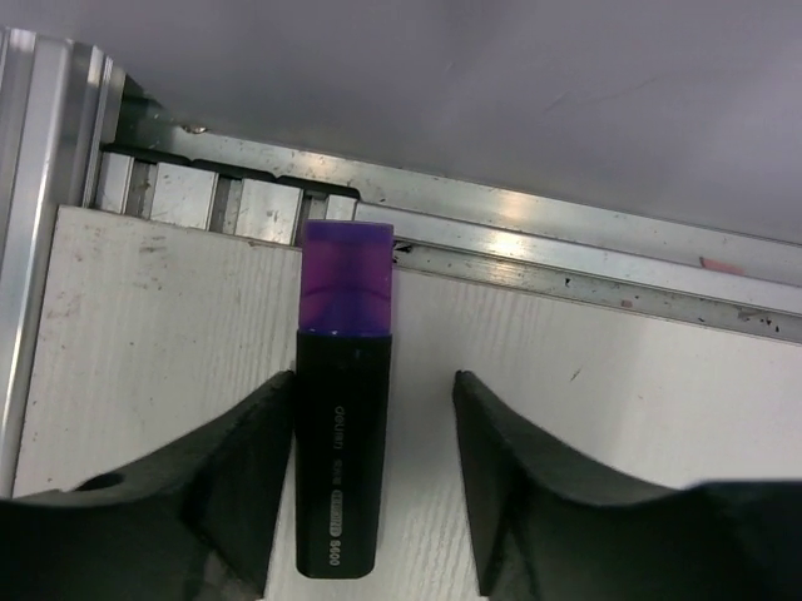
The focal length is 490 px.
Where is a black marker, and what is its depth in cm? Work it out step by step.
Position in the image: (346, 272)
Endpoints: (336, 577), (348, 221)
Size in the image = √((348 - 336)² + (577 - 221)²) = 356 px
Actual size ≈ 10.1 cm
Depth = focal length · actual size / size in the image = 490 · 10.1 / 356 = 13.9 cm
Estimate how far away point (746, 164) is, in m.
0.132
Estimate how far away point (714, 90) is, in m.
0.100
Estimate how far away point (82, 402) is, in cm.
15.0
